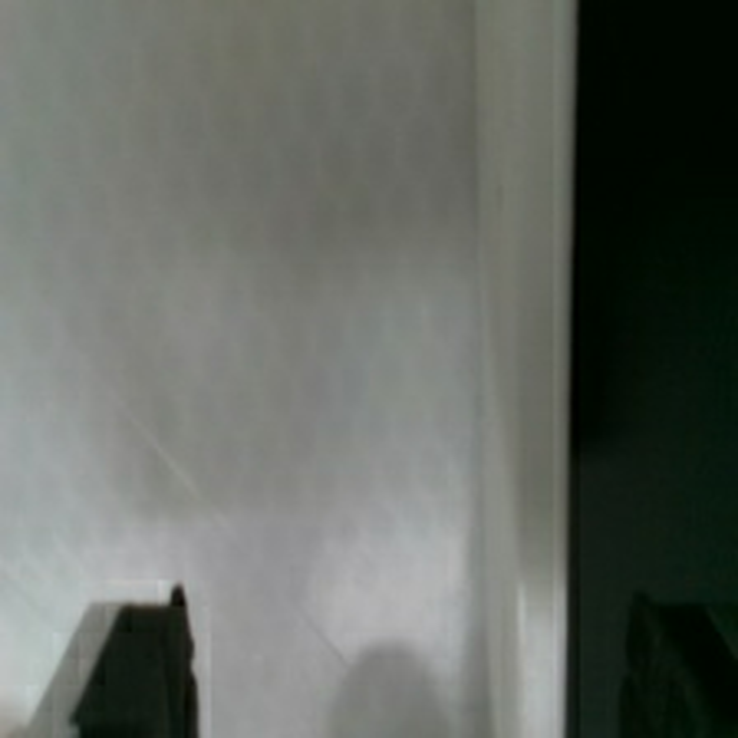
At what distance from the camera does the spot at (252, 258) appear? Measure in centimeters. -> roughly 9.0 cm
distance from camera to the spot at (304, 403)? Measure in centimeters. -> roughly 9.5 cm
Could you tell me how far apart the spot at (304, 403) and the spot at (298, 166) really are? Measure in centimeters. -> roughly 2.4 cm
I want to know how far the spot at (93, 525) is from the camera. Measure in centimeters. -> roughly 10.0 cm
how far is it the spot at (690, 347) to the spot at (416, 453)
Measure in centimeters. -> roughly 5.2 cm
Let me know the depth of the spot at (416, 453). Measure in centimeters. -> roughly 9.7 cm
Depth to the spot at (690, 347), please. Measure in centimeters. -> roughly 9.6 cm
